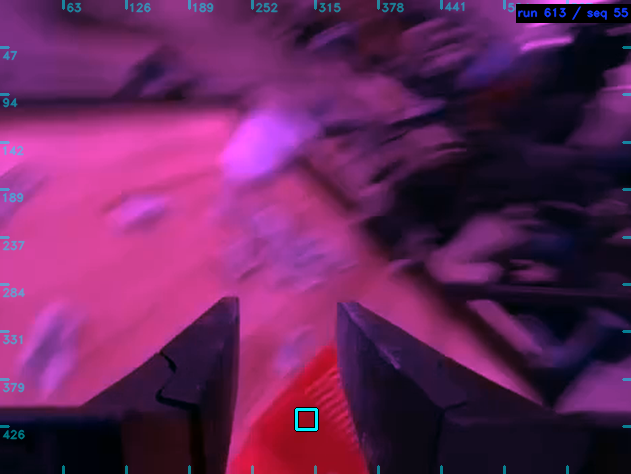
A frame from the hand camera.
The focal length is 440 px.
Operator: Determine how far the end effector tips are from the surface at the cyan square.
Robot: 0.271 m
